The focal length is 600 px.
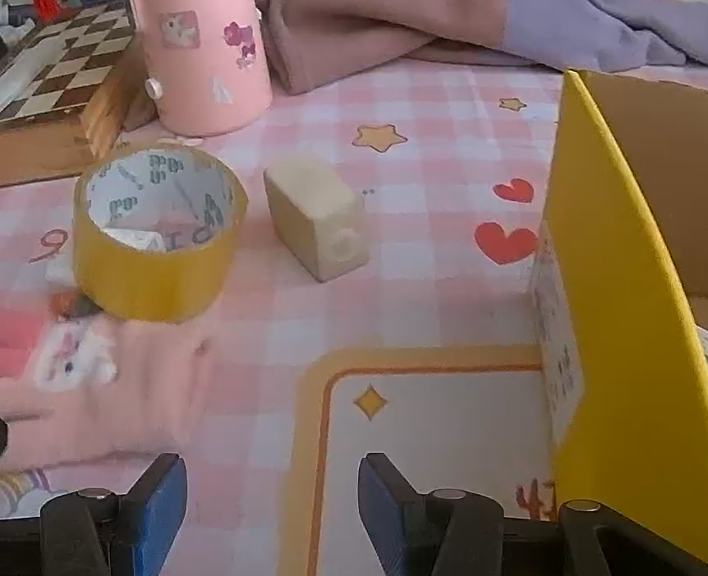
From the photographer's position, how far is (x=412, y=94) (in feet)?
1.458

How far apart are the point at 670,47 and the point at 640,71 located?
0.176 feet

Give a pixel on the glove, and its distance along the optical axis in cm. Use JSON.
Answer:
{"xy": [92, 382], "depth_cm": 25.5}

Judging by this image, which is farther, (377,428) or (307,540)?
(377,428)

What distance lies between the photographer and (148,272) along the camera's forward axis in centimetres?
25.9

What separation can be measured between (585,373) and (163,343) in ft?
0.558

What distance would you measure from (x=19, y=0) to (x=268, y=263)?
604 mm

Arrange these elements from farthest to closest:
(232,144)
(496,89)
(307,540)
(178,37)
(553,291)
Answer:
(496,89), (232,144), (178,37), (553,291), (307,540)

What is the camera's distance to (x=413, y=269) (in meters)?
0.311

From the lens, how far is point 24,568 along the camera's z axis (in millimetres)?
75

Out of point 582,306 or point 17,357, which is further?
point 17,357

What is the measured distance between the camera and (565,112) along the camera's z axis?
0.218m

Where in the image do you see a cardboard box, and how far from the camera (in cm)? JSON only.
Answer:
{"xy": [618, 267], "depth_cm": 16.8}

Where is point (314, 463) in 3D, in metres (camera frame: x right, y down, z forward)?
(-0.015, 0.069, 0.236)

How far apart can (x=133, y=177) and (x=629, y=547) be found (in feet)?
0.970

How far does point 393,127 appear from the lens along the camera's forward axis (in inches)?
16.18

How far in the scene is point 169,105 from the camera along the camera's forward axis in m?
0.406

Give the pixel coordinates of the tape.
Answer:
(158, 234)

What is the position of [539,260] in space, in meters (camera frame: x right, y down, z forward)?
(0.084, -0.013, 0.270)

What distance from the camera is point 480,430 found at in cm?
24.3
